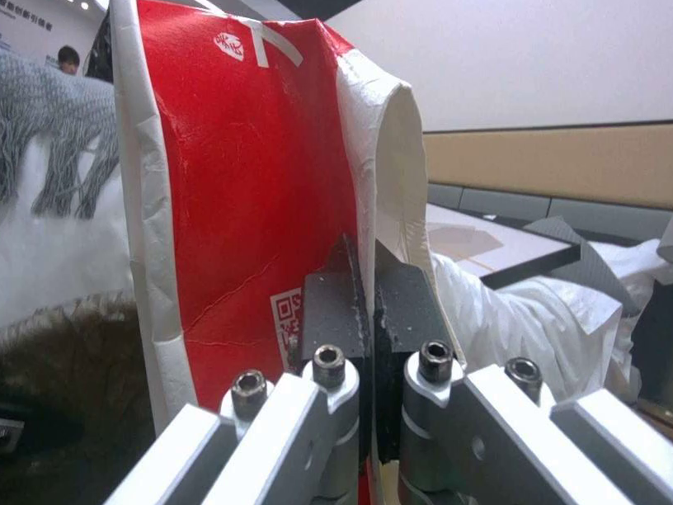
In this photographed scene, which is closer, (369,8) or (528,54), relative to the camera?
(528,54)

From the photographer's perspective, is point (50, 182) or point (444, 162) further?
point (444, 162)

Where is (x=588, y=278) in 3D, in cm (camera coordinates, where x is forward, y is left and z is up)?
(108.2, -65.9, -5.1)

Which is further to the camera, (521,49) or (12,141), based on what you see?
(521,49)

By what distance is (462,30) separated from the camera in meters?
2.333

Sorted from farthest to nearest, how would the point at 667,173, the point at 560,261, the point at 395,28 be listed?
the point at 395,28 > the point at 667,173 > the point at 560,261

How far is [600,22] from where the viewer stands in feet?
5.707

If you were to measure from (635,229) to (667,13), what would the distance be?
2.107ft

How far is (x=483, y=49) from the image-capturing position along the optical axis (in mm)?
2190

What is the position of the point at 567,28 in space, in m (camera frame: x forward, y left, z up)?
(1.847, -1.034, 0.755)

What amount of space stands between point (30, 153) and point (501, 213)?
180.9cm

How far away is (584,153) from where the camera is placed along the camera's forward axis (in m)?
1.656

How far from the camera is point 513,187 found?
1.849 meters

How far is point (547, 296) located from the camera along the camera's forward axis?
0.948 meters

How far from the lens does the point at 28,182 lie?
1.191ft

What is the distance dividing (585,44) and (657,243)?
0.815 metres

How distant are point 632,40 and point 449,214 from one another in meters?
0.931

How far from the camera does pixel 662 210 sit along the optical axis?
4.644 feet

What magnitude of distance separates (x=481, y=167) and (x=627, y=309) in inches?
38.89

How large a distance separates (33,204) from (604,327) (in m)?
1.054

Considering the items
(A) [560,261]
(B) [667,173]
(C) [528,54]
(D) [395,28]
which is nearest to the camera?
(A) [560,261]

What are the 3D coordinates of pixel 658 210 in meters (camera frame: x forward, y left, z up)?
(1.425, -1.105, 0.108)

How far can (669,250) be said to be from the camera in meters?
1.158
